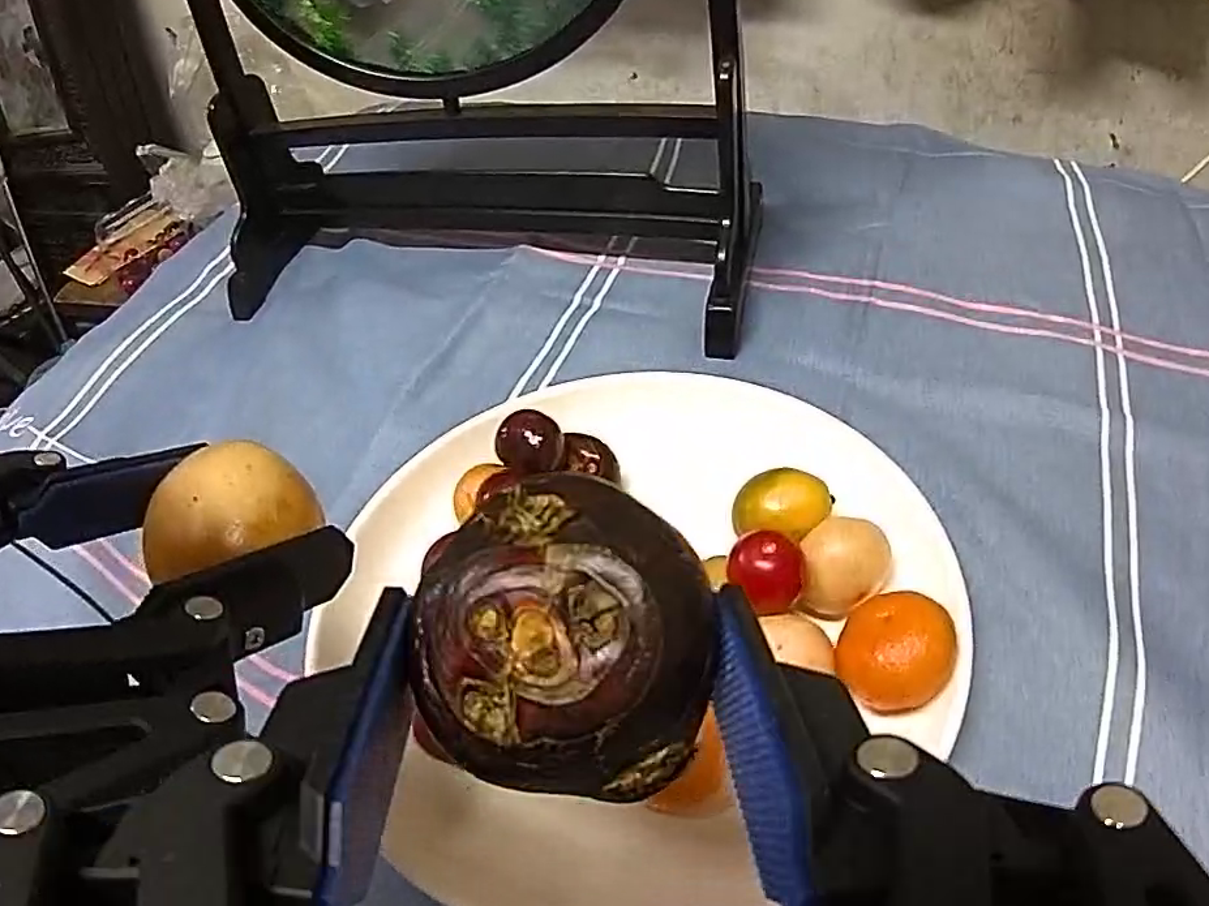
In a left-right flipped copy of this picture, which side would the brown fruit at (227,502) be on relative to the dark purple fruit at (561,621), left or right?
Right.
After img = np.flipud(img), which side of the dark purple fruit at (561,621) is the small red tomato at (763,562) on, left or right?
Right.
Suppose a sheet of paper hides the photo's right half. Would most of the orange at (894,656) be hidden?
Yes.
Is a left pan the correct fix for the orange at (894,656) being off-centre?
No.
If a depth map placed the orange at (894,656) at the distance where the brown fruit at (227,502) really is, would the mapped distance for the orange at (894,656) be too low or too high?
Too low.
